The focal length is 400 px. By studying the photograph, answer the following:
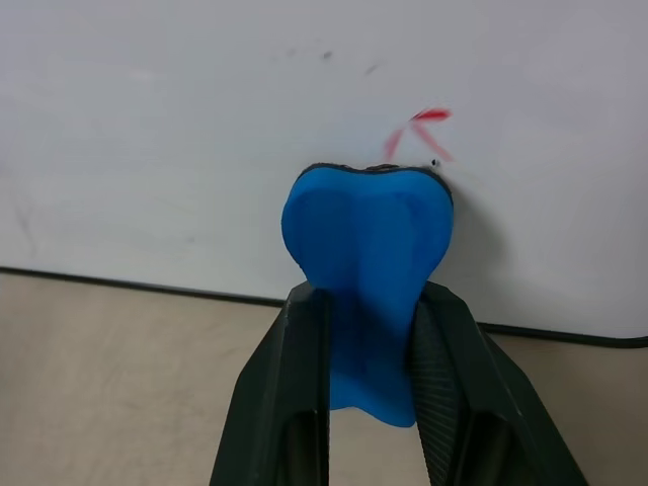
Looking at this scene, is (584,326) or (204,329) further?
(204,329)

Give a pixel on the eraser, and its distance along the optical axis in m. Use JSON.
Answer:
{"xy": [367, 263], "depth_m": 0.083}

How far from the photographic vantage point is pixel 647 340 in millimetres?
111

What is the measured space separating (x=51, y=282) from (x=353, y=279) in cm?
13.6

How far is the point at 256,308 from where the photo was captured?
13.7 cm

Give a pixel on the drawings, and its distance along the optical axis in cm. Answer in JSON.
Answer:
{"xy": [420, 131], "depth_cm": 8.1}

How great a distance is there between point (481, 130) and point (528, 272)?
0.144 ft

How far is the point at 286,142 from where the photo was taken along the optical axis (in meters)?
0.091

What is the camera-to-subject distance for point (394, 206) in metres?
0.080

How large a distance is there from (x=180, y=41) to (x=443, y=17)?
51 mm

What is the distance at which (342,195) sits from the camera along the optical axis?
8.2 cm

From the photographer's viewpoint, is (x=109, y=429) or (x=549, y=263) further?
(x=109, y=429)

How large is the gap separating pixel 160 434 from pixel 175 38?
0.387ft

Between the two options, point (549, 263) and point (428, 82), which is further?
point (549, 263)

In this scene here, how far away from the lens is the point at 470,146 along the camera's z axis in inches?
3.20

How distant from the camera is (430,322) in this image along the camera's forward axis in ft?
0.249

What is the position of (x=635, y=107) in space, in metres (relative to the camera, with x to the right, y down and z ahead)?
(0.056, -0.024, 0.070)

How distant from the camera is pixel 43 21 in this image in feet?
0.272

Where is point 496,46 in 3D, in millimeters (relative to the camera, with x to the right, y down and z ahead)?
(30, -33, 67)
